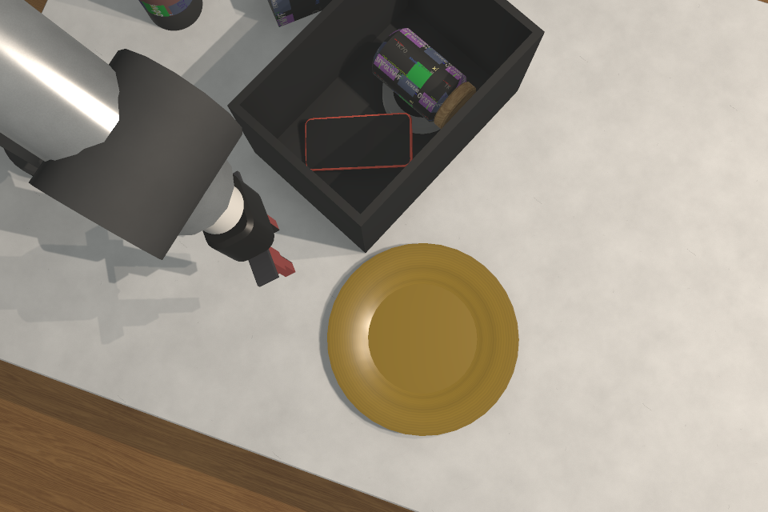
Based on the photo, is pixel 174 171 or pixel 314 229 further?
pixel 314 229

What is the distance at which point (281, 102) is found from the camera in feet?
2.885

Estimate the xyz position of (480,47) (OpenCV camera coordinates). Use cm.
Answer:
(12.4, -26.7, 92.7)

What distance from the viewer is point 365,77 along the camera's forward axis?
97.1cm

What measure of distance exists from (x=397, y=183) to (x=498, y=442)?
0.356 metres

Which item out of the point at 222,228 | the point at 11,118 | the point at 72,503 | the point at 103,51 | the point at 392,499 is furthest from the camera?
the point at 72,503

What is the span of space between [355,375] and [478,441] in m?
0.172

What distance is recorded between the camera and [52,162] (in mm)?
484

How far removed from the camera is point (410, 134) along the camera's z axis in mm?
913

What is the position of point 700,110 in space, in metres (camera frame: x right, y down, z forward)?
(0.423, -0.195, 0.966)

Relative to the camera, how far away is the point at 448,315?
91.8cm

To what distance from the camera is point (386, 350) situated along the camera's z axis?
2.989 ft

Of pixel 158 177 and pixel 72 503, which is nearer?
pixel 158 177

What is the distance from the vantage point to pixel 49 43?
457 mm

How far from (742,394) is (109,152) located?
0.799 m

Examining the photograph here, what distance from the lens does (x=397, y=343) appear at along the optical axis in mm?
912

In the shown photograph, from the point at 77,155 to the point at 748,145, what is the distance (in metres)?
0.841
